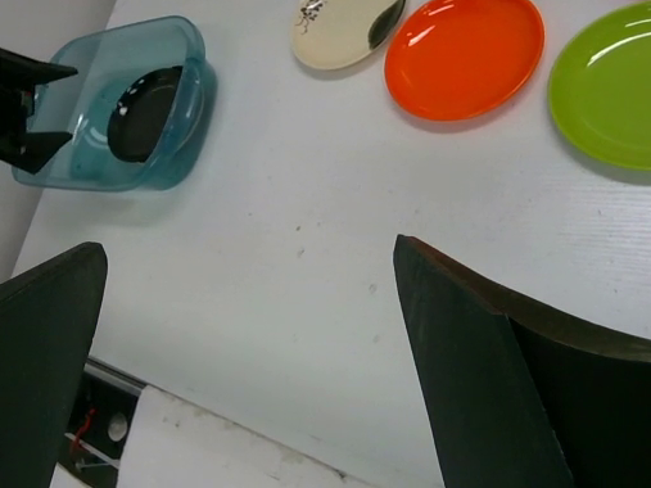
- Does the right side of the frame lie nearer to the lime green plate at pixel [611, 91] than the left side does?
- Yes.
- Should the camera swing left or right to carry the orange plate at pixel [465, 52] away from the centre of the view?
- Left.
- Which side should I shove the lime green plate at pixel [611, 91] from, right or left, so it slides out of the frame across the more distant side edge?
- Right.
